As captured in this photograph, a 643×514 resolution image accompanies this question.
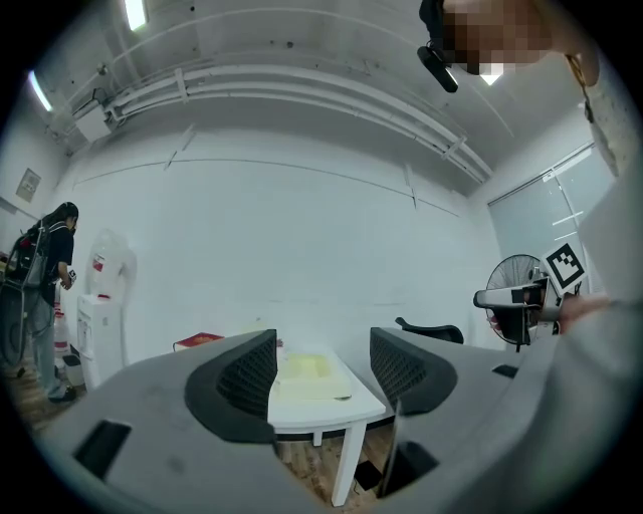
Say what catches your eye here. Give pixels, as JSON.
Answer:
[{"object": "yellow case", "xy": [309, 373]}]

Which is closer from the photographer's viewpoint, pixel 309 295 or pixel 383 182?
pixel 309 295

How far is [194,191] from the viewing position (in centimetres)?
91.2

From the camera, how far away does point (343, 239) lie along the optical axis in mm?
1101

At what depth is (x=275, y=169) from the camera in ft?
3.668

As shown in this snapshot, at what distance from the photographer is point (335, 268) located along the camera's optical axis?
1030mm

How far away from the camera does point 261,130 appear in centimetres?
119.7

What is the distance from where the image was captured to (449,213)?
1.565m

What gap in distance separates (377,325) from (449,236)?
4.477 feet

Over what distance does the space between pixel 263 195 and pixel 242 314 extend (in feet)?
2.751

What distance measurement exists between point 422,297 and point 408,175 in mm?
1364

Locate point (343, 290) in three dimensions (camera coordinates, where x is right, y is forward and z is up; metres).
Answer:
(0.128, 1.004, -0.236)

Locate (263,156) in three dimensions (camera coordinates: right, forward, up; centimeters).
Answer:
(-51.9, 111.7, 86.0)

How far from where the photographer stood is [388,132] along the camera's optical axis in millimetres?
1549

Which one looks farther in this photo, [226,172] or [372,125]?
[372,125]

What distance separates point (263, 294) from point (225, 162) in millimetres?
1142

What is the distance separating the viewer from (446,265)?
51.66 inches

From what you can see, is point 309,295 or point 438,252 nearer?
point 309,295
